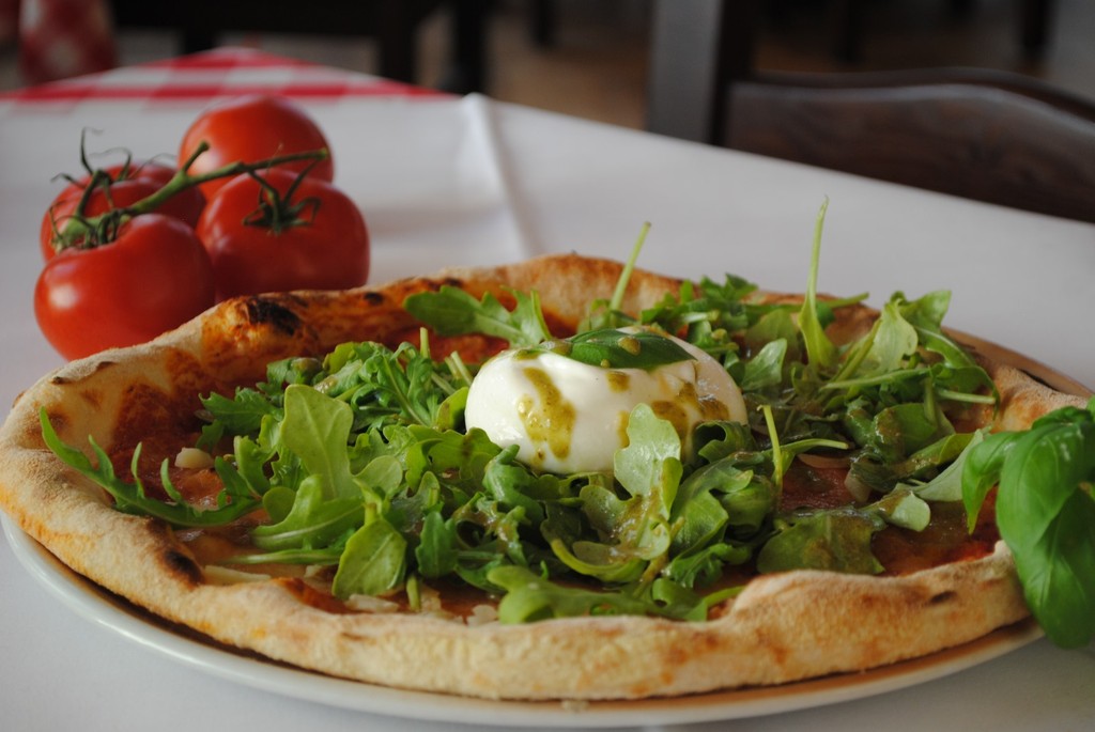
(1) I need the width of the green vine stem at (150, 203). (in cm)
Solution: roughly 0.5 centimetres
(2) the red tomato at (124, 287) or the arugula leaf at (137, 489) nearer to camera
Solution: the arugula leaf
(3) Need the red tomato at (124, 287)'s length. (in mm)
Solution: roughly 68 millimetres
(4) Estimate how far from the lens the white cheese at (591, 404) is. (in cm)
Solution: roughly 58.9 centimetres
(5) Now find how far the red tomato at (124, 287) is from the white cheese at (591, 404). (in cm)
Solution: roughly 22.6 centimetres
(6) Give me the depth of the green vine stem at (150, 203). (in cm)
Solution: roughly 77.4 centimetres
